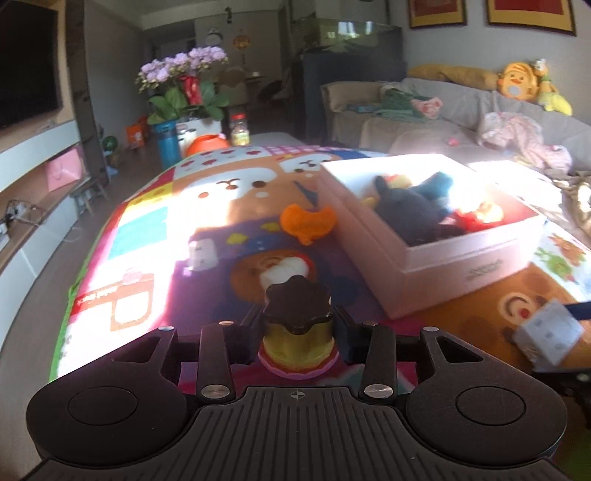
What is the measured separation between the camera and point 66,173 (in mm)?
1601

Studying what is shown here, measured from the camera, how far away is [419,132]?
3.784ft

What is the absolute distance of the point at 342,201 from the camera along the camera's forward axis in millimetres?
271

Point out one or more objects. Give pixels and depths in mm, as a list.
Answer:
- pudding toy [297,326]: 117 mm
- orange toy [306,222]: 301 mm
- small white bottle [202,255]: 294 mm

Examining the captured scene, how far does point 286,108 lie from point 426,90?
2.139m

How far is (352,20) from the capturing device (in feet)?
6.131

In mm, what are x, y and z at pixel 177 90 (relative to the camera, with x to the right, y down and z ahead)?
(-509, -659, 976)

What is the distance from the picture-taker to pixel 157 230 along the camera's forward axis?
1.115 feet

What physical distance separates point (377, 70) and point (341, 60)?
32.8 cm

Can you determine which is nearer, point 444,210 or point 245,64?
point 444,210

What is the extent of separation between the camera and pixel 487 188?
0.281m

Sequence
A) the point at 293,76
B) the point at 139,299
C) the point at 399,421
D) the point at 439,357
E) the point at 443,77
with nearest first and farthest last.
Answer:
1. the point at 399,421
2. the point at 439,357
3. the point at 139,299
4. the point at 443,77
5. the point at 293,76

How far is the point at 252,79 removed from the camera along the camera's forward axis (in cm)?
354.0

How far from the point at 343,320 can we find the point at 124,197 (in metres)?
2.272

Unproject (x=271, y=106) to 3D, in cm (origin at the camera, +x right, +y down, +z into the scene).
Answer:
(-36.6, -204.3, 374.1)

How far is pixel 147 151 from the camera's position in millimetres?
3147

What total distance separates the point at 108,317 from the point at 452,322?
1.038 feet

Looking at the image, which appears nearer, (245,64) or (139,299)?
(139,299)
